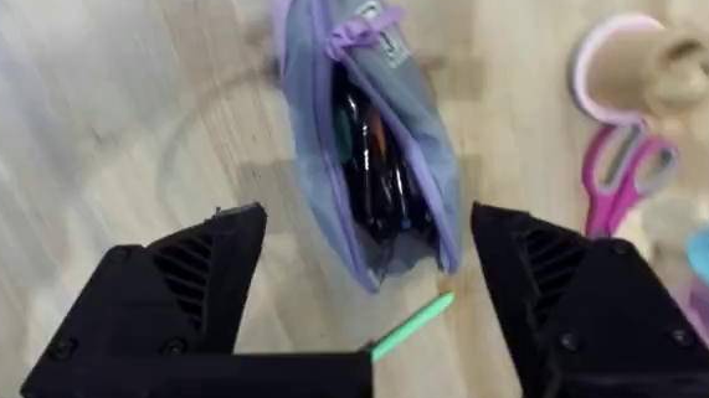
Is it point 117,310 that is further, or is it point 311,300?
point 311,300

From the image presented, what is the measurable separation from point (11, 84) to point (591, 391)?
1.222ft

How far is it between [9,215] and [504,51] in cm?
38.6

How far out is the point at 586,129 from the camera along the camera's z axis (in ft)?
1.192

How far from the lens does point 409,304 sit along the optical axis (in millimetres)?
400

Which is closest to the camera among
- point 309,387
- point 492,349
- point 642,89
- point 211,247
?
point 309,387

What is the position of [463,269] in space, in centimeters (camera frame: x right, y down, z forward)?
(9.5, 6.1, 39.4)

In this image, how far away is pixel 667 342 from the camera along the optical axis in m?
0.106

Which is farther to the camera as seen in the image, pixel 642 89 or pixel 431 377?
pixel 431 377

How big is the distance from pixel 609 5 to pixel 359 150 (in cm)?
21.9

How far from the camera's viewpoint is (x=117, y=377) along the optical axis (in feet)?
0.332

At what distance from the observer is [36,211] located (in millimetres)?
340

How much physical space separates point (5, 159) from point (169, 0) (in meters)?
0.163

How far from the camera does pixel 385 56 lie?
250mm

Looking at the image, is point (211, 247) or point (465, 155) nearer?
point (211, 247)

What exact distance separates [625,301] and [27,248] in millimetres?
392

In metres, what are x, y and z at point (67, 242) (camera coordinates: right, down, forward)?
(-0.217, 0.033, 0.350)

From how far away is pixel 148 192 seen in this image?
344 millimetres

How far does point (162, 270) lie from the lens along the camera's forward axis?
14.0cm

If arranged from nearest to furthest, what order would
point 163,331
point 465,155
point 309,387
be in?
point 309,387
point 163,331
point 465,155

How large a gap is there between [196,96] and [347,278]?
187mm

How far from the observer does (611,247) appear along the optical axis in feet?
0.445

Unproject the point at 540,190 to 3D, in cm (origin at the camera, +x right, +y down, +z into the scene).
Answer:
(15.6, -0.7, 37.7)
